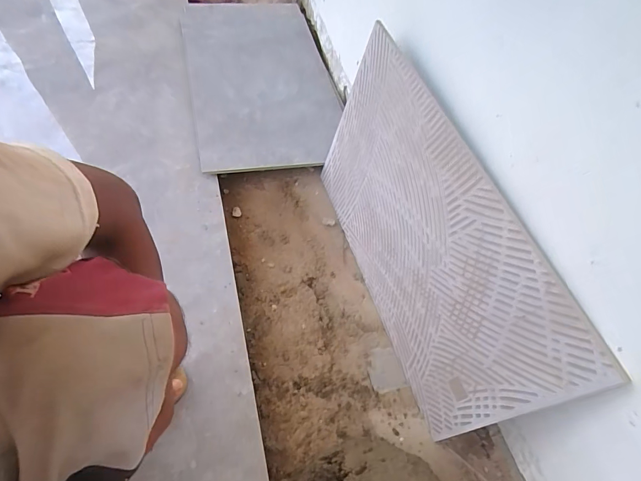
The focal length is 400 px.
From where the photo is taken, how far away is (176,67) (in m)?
0.97

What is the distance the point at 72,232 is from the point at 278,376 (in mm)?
493

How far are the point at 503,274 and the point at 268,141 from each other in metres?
0.61

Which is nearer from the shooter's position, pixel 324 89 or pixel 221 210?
pixel 221 210

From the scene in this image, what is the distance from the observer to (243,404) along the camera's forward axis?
619 millimetres

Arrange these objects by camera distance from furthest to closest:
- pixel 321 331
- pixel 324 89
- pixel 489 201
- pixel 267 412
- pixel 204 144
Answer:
pixel 324 89 → pixel 204 144 → pixel 321 331 → pixel 267 412 → pixel 489 201

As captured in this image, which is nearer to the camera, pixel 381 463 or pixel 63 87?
pixel 381 463

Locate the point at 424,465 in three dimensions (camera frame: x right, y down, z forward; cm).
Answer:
(15.6, 33.9, 59.1)

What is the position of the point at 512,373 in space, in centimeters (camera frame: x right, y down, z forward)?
(23.4, 16.4, 49.4)

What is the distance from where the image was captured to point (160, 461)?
564mm

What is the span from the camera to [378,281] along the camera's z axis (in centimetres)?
75.5

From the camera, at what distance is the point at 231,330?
2.247 ft

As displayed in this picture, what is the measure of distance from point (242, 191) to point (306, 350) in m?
0.40

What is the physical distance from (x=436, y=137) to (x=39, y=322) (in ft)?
1.68

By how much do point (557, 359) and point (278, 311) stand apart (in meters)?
0.47

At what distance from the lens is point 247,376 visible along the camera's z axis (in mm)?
646

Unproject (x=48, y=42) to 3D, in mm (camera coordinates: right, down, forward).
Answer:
(-735, -532, 1059)

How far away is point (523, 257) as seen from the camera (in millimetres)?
462

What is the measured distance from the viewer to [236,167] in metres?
0.87

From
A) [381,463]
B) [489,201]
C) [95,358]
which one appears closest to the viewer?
[95,358]

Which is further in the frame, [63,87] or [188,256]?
[63,87]

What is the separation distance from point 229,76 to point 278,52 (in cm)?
17.8

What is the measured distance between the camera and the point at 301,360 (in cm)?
72.1
